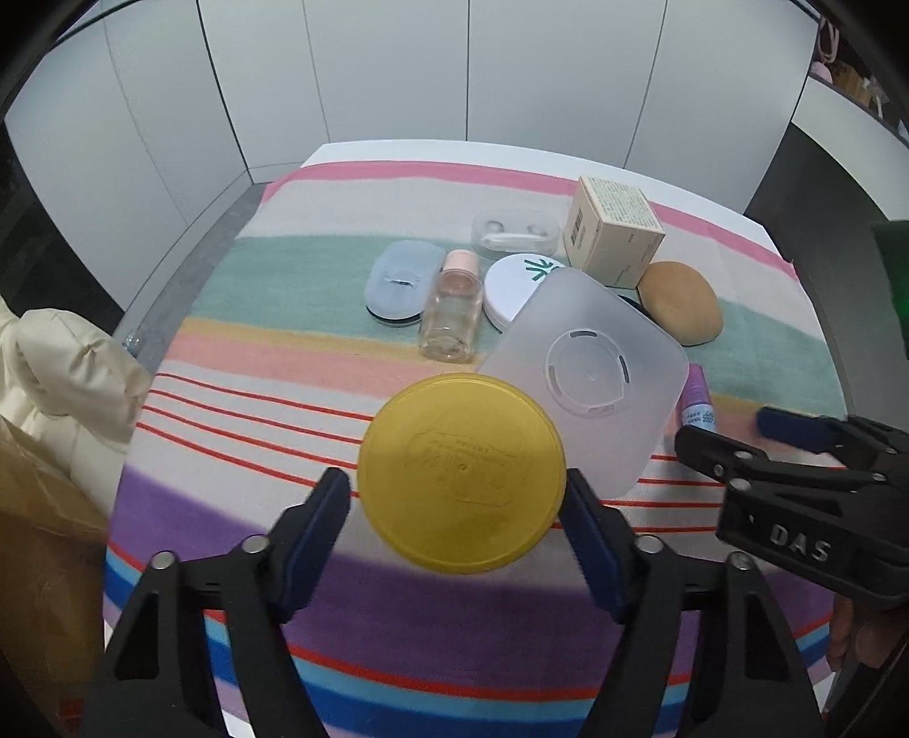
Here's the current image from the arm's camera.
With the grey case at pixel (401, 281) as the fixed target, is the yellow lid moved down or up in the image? up
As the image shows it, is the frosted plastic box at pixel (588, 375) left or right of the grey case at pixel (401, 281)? right
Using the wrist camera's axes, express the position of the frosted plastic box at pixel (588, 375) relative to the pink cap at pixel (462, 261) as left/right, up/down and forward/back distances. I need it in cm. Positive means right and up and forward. 5, -6, -5
